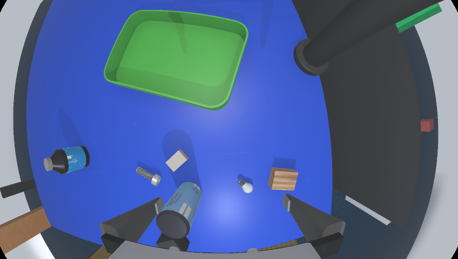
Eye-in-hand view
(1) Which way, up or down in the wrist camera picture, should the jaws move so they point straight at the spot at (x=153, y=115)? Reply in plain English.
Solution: To point right at the spot at (x=153, y=115), the image-frame shift for the gripper is up.
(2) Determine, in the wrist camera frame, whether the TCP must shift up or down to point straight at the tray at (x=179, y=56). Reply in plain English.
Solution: In the wrist camera frame, the gripper points at the tray by going up.
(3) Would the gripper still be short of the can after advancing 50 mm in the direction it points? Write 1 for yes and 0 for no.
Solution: 1
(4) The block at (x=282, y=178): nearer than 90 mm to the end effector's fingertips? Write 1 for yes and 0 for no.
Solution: 0
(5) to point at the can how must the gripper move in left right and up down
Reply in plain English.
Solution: Lining up the fingers on the can means moving them 65 mm to the left and 55 mm down.
